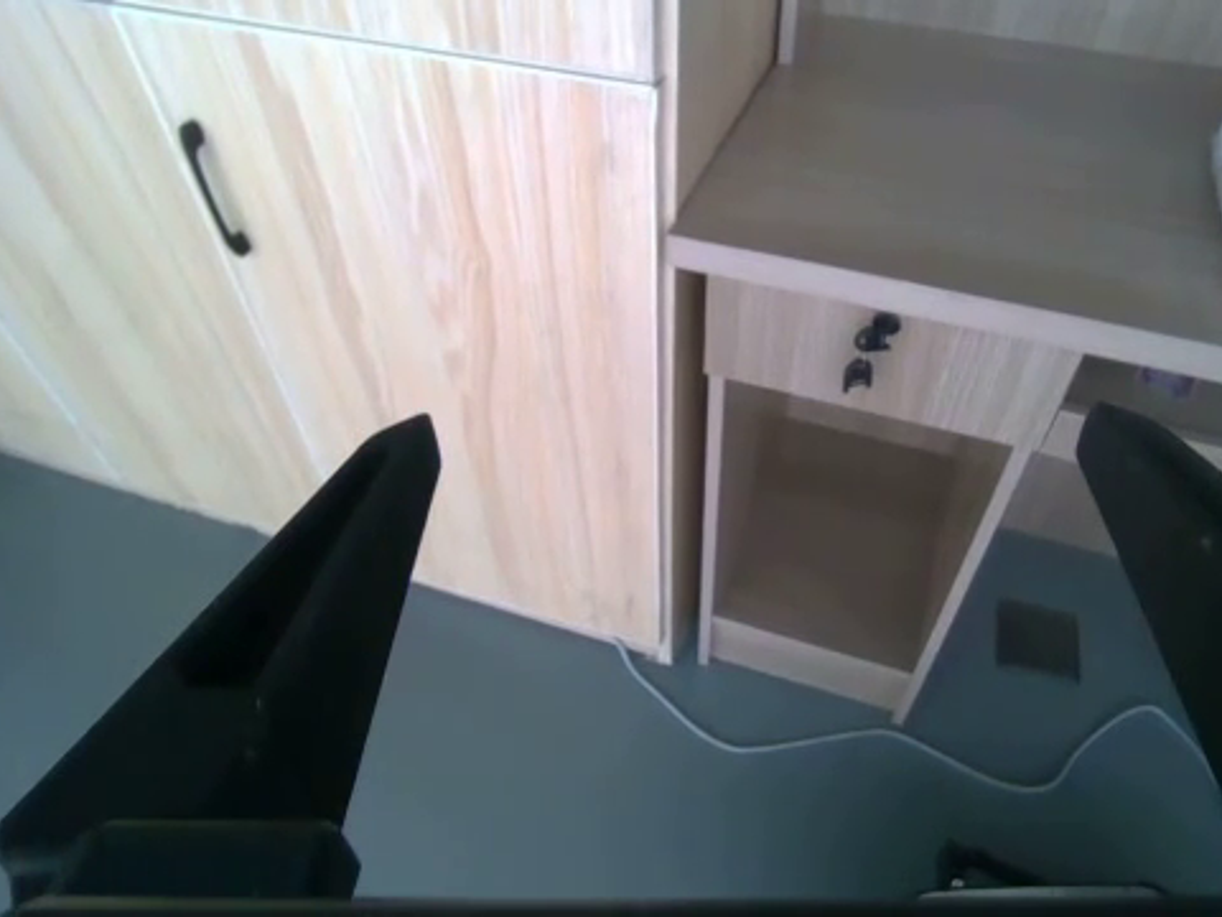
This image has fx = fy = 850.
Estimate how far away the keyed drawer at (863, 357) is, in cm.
64.2
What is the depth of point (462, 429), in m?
0.843
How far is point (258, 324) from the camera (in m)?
0.826
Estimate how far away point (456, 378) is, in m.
0.792
